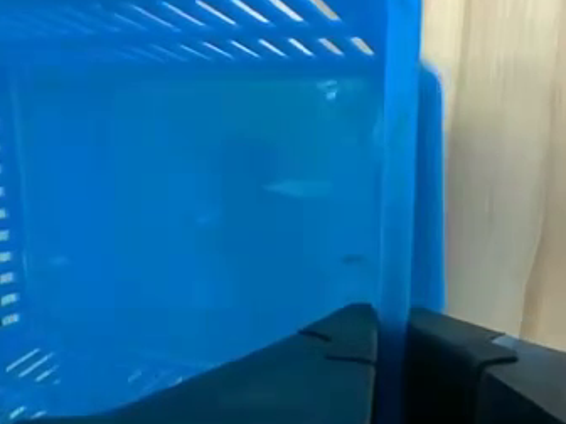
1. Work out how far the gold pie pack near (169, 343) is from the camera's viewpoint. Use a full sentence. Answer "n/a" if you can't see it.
n/a
